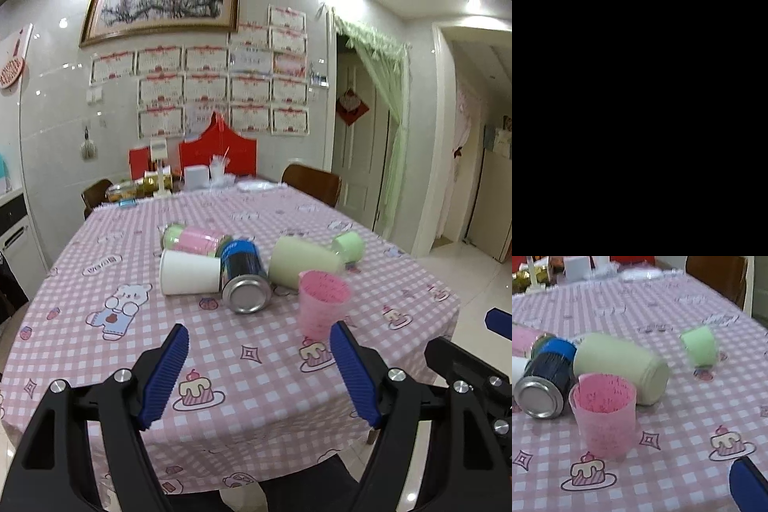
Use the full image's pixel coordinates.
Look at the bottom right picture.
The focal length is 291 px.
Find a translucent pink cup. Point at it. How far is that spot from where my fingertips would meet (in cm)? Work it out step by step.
Where the fingertips would meet: at (614, 458), depth ~ 12.9 cm
Translucent pink cup: at (605, 416), depth ~ 26.2 cm
Ahead = object depth - fingertip depth = 26.2 - 12.9 = 13.3 cm
Right of the fingertips ~ -0.7 cm
Down from the fingertips ~ -0.3 cm
Straight-line distance = sqrt(ahead**2 + right**2 + down**2) = sqrt(13.3**2 + (-0.7)**2 + (-0.3)**2) = 13.3 cm
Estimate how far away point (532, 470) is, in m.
0.291
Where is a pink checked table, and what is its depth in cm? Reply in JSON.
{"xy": [685, 486], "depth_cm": 25.5}
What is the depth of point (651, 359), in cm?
33.4
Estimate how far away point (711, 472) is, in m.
0.263
